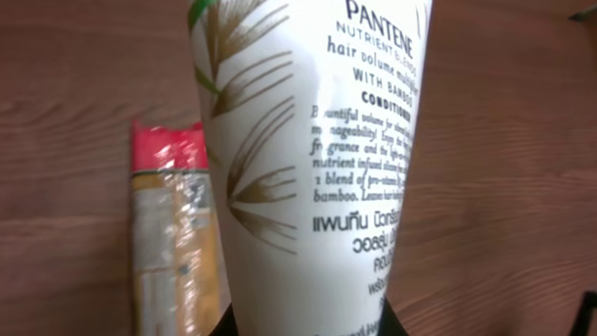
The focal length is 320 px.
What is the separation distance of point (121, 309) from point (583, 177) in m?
0.885

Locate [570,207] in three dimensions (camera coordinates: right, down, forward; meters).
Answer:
(0.557, 0.080, 0.638)

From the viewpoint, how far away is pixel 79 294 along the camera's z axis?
320 millimetres

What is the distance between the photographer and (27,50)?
348 millimetres

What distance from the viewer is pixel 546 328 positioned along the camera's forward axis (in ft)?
1.790

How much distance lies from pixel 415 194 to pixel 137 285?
0.399 meters

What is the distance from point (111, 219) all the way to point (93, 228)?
18 mm

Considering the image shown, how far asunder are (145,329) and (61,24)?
35.0 cm

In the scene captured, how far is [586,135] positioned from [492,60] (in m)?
0.309

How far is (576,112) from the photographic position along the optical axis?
0.718m

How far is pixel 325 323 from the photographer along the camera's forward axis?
5.5 centimetres

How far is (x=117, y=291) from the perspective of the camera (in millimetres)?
331

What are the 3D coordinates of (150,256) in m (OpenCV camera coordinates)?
(-0.150, 0.089, 0.320)

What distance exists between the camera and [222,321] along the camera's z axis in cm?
6.5

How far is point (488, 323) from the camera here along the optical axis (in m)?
0.501

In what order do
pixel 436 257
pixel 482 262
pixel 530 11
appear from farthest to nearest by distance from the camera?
pixel 530 11 > pixel 482 262 > pixel 436 257

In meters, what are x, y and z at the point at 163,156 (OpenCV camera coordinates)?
(-0.145, -0.013, 0.343)

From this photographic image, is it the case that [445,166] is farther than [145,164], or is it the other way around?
[445,166]

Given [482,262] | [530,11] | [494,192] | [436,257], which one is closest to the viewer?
[436,257]

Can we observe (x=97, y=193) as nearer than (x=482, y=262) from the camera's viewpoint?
Yes

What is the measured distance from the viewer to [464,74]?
600 millimetres

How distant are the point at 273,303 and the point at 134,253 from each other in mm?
324

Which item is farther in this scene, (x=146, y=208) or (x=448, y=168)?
(x=448, y=168)
